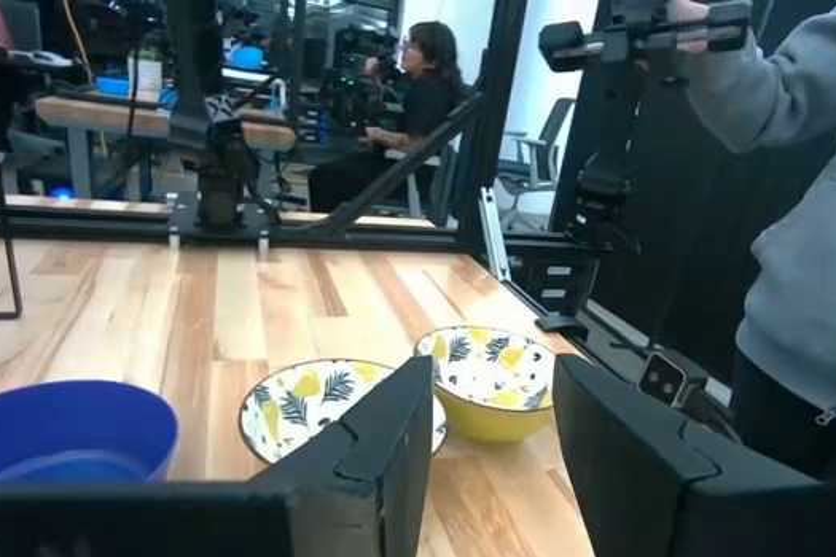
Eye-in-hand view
lateral and vertical gripper move to the blue bowl near (48,454) (inches; use signs: + is right and up): (-9.7, -5.4)
the blue bowl near (48,454) offset from fingertips along pointing direction (inches): 5.9
